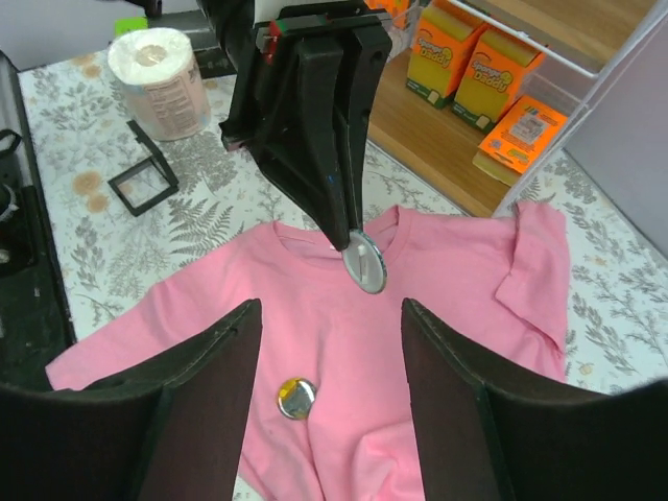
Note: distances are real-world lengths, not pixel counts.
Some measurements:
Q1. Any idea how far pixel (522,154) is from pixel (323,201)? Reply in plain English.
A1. Pixel (522,154) and pixel (323,201) sit about 38.6 centimetres from each other.

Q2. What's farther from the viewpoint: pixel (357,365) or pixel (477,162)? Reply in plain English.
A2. Looking at pixel (357,365) and pixel (477,162), the one further back is pixel (477,162).

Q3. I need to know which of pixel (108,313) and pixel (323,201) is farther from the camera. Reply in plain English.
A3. In this photo, of pixel (108,313) and pixel (323,201), the more distant one is pixel (108,313).

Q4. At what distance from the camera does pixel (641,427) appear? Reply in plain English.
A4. Relative to the camera, pixel (641,427) sits at a depth of 3.7 centimetres.

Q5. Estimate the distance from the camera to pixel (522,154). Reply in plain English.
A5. The range from the camera to pixel (522,154) is 52.2 centimetres.

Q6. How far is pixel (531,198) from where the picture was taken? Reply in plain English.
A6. The estimated depth of pixel (531,198) from the camera is 56.6 centimetres.

